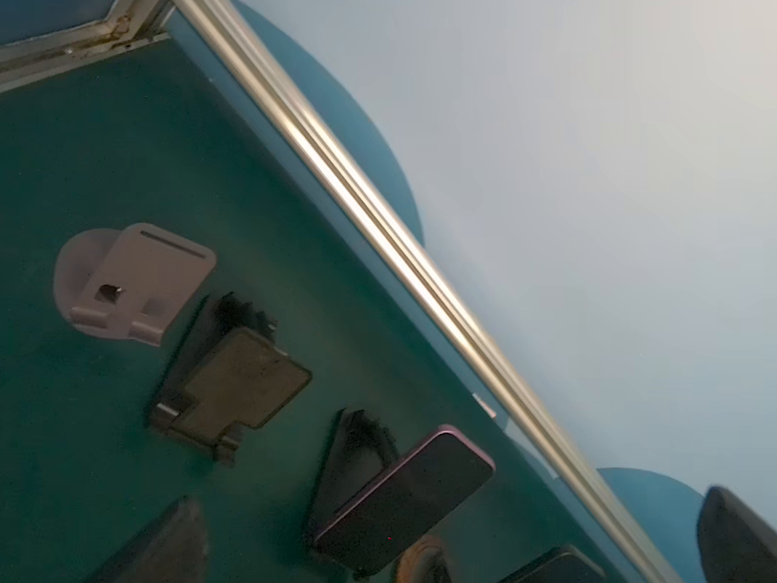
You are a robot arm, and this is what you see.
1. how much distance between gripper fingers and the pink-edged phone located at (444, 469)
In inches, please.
About 12.2 inches
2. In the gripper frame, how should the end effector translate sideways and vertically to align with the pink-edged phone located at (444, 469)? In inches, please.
0.1 inches left, then 9.2 inches down
